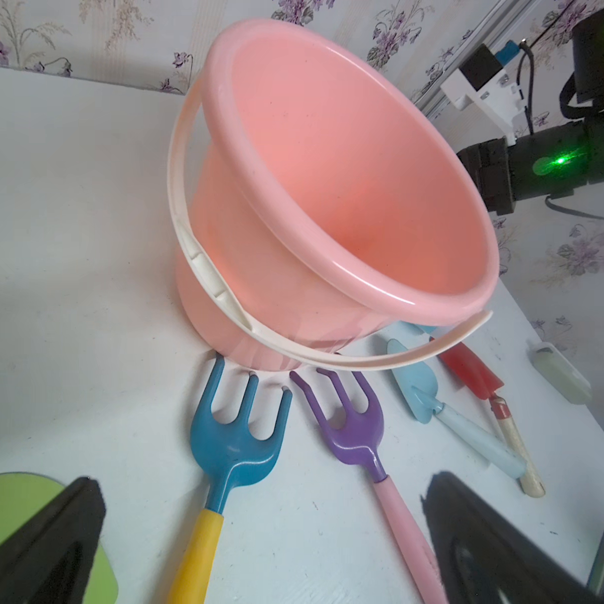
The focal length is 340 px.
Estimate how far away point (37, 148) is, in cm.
31.0
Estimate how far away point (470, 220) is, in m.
0.244
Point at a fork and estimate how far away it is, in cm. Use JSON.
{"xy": [354, 441], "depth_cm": 30.7}
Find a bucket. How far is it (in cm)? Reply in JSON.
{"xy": [381, 219], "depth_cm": 31.2}
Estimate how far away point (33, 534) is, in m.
0.071
